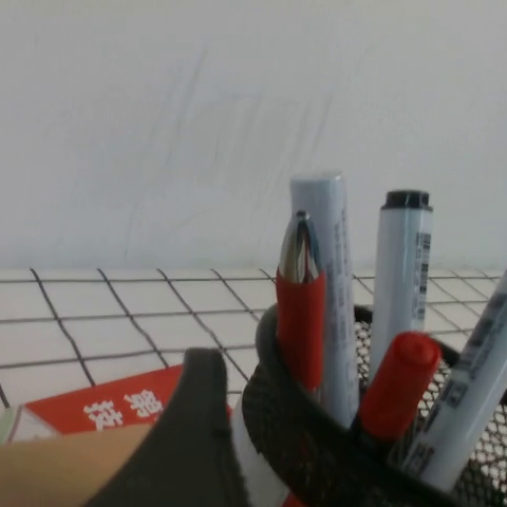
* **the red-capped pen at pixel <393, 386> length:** 1.1 in.
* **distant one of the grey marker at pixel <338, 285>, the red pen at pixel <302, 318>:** The grey marker.
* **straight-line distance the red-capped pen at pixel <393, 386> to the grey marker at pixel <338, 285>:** 1.7 in.
